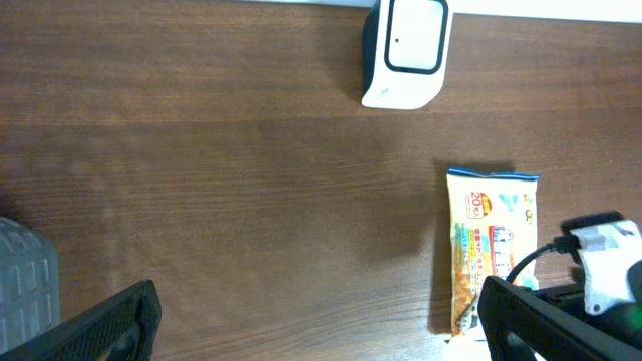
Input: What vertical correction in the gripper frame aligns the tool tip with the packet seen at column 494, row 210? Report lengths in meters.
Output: 0.156 m down
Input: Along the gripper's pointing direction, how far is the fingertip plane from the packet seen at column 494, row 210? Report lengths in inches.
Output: 12.1 in
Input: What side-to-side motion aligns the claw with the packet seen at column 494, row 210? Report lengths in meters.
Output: 0.232 m right
